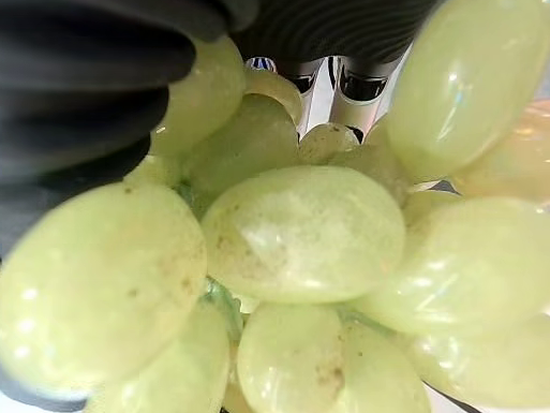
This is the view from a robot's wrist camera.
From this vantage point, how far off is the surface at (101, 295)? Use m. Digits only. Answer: 0.05
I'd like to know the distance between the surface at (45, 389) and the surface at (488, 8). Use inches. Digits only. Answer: 3
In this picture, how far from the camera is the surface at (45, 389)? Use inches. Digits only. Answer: 2
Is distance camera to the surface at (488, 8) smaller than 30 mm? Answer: nope
